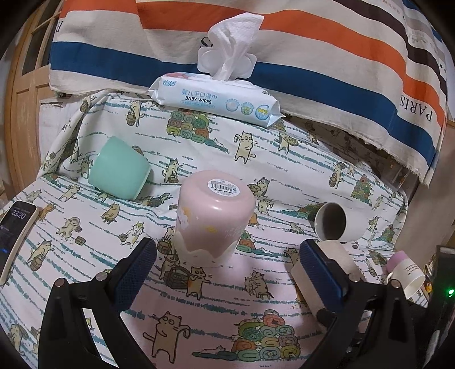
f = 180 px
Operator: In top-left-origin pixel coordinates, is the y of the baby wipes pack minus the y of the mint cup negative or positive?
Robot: Negative.
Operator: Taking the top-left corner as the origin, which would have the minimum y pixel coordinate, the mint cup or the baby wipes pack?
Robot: The baby wipes pack.
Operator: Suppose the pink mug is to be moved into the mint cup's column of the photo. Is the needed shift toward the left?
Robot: Yes.
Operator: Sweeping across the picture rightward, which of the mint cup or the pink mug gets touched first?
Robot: The mint cup.
